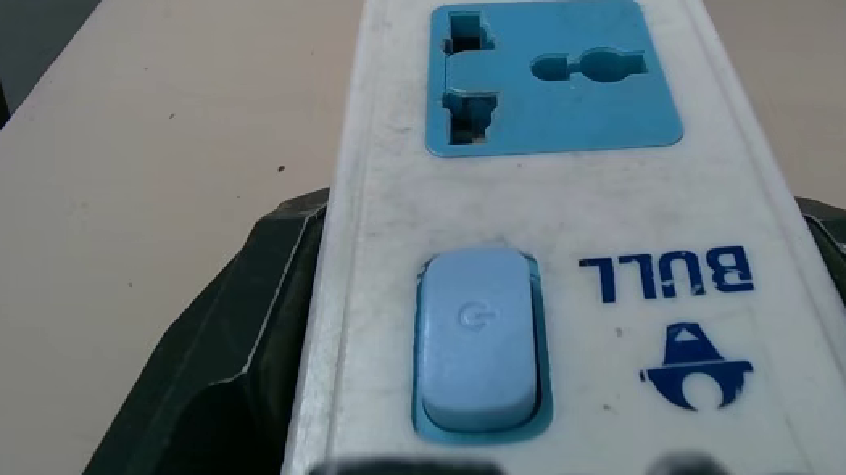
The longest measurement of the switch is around 17 mm.
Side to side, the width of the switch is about 11 mm.
